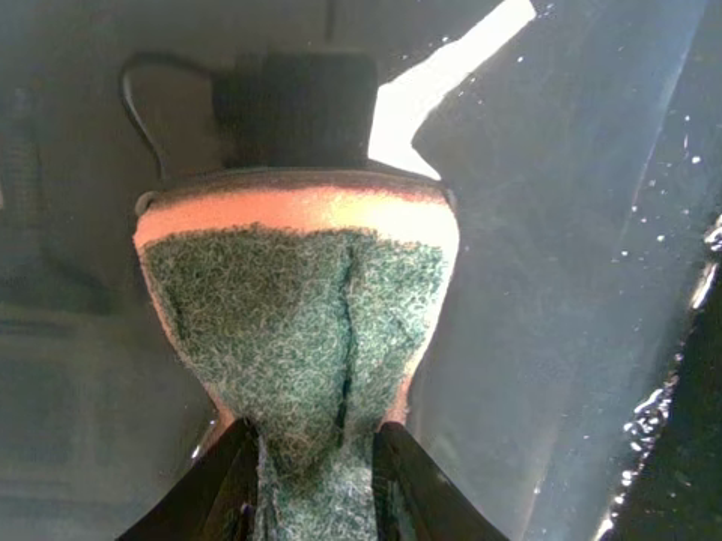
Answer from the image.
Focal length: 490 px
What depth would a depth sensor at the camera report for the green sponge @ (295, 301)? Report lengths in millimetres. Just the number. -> 78
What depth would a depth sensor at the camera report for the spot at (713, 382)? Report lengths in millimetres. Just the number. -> 107
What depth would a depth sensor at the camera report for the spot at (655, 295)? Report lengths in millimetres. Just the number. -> 109
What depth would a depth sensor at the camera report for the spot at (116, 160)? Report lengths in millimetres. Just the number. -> 88
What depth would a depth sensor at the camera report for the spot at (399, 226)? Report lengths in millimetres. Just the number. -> 80
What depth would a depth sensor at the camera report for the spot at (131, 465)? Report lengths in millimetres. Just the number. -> 109
